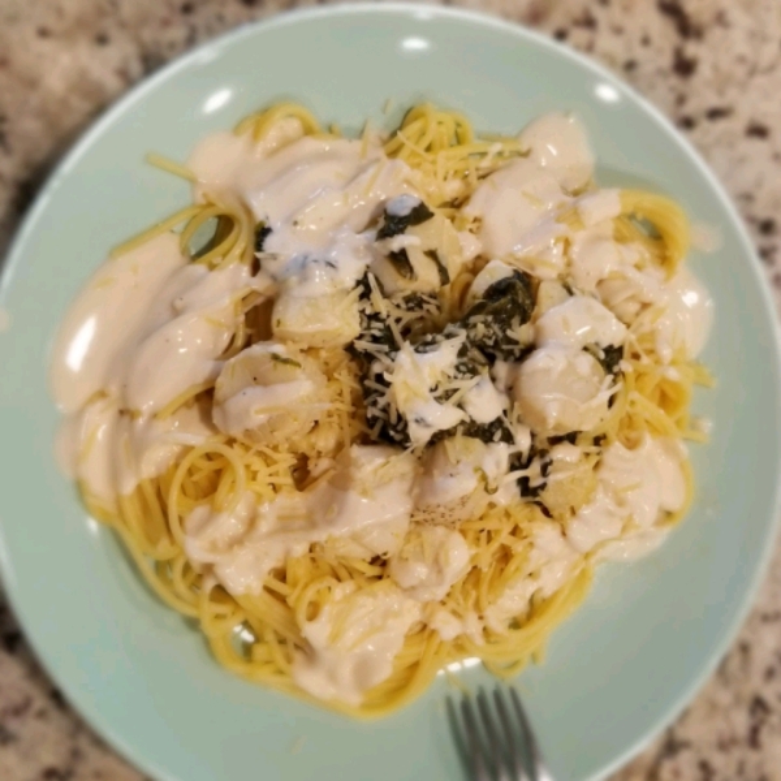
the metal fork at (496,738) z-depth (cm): 44.9
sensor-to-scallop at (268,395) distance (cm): 41.8
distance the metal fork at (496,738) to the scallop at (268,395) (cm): 14.1
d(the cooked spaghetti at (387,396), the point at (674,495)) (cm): 11.6
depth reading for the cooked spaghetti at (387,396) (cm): 42.1
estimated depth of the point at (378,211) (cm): 44.3
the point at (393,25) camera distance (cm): 44.0
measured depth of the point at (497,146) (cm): 45.5
